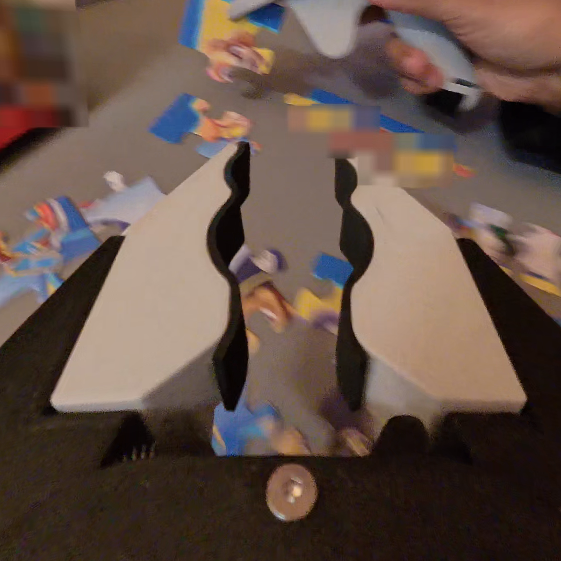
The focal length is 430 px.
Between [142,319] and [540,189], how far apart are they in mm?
296

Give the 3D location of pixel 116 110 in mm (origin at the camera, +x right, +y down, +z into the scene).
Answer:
(-112, -119, 285)

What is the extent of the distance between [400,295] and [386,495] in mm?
36

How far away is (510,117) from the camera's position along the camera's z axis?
11.11 inches

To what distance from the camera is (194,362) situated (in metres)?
0.073

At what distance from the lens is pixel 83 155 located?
267mm

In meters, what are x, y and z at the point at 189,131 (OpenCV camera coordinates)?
(-0.061, -0.103, 0.282)

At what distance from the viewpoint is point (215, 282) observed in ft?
0.281

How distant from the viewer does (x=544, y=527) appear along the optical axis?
0.052m

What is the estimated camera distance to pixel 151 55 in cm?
31.2

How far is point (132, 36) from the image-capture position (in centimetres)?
32.1

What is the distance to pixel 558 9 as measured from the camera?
19.3 centimetres

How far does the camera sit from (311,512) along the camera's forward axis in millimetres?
57

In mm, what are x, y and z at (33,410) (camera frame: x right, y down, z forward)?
(-35, 17, 69)
